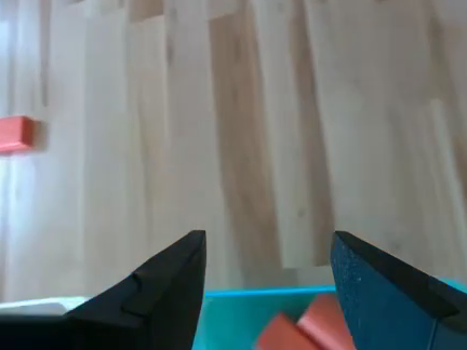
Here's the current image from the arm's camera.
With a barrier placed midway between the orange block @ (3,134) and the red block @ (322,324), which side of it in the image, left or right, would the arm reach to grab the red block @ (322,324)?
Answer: right
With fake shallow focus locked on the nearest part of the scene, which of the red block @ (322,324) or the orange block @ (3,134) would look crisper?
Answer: the red block
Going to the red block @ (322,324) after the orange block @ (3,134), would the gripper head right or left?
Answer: right
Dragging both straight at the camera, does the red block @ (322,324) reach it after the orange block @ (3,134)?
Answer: no
